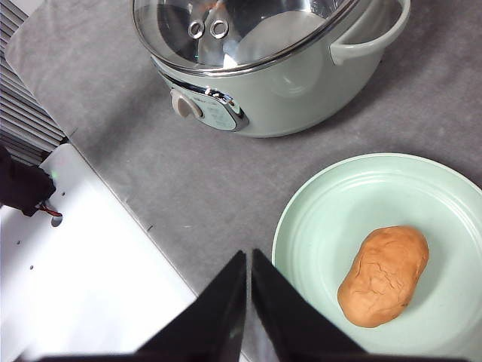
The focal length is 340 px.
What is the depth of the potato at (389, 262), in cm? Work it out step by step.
True span: about 8.9 cm
Endpoints: (358, 325), (409, 226)
Apparent span = sqrt((409 - 358)^2 + (325 - 226)^2) = 111 px
Distance from the camera = focal length * true span / apparent span = 340 * 8.9 / 111 = 27.3 cm
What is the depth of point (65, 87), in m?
0.567
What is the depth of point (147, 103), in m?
0.491
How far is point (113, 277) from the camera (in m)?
0.413
